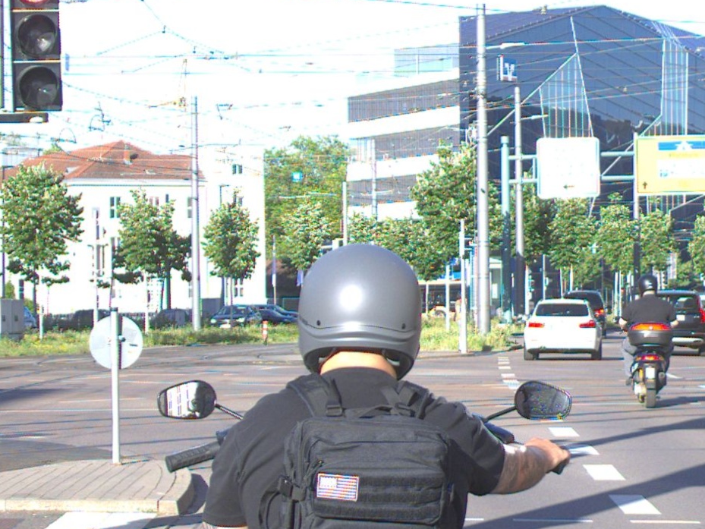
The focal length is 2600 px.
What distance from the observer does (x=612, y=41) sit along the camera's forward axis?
1707 inches

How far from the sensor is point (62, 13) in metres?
13.9

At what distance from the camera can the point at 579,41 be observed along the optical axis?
1708 inches

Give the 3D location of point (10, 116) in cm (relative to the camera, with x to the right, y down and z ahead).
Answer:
(-180, -77, 1382)

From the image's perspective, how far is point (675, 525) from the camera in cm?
1694

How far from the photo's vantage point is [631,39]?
141ft

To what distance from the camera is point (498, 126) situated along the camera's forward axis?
7426cm

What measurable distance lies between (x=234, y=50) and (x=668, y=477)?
90.9 ft

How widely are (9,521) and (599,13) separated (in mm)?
21180

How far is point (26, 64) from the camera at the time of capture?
45.4 feet

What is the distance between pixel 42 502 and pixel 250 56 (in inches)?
1084

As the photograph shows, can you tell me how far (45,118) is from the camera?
46.3 ft

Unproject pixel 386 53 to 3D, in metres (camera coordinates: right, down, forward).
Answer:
(0.56, -3.40, 42.33)

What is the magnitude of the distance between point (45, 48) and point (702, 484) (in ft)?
26.8

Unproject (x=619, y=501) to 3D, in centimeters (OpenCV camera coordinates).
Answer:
(193, 170, 1869)

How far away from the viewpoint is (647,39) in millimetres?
43115
